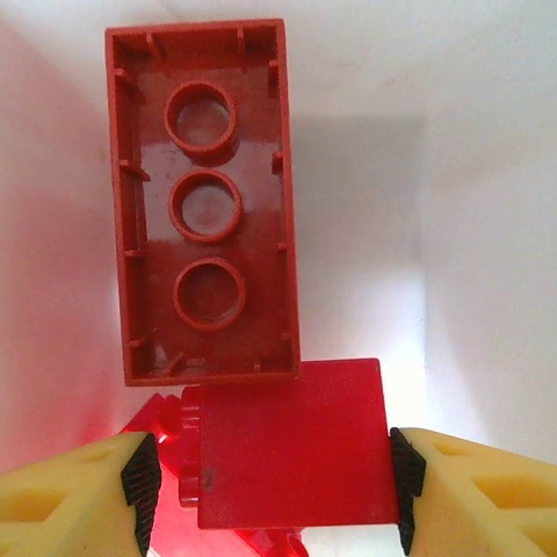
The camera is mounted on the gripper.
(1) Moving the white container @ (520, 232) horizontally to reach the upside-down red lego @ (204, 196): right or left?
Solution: Left
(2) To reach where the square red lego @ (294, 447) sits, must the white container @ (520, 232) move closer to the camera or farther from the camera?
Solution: Closer
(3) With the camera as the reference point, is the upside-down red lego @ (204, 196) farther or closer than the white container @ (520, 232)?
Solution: Closer
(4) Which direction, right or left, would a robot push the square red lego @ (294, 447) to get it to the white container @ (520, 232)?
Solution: Right
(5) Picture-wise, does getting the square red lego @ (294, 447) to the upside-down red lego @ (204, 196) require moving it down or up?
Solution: Up
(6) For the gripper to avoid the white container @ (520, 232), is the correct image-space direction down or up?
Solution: Down
